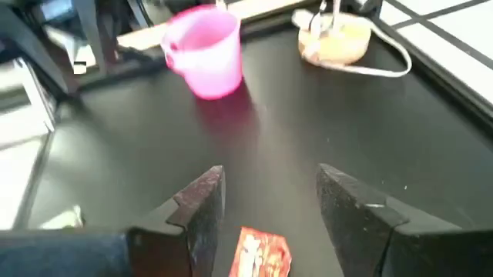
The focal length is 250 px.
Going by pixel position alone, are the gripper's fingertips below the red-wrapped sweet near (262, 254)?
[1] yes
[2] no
2

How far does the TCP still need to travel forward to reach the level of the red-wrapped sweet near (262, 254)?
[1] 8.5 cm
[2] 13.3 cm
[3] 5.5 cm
2

